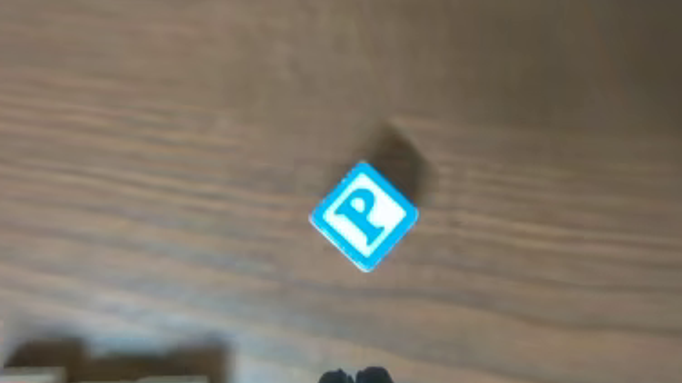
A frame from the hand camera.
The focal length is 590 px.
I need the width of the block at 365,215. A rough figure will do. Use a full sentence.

Measured across, the block at 365,215 comes to 29mm.

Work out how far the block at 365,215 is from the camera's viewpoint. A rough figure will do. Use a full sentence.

The block at 365,215 has a depth from the camera of 217mm.

